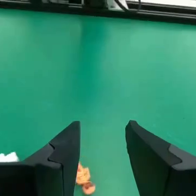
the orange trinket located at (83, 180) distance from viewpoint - 181 mm
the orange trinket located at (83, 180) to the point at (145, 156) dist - 125 mm
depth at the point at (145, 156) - 77 mm
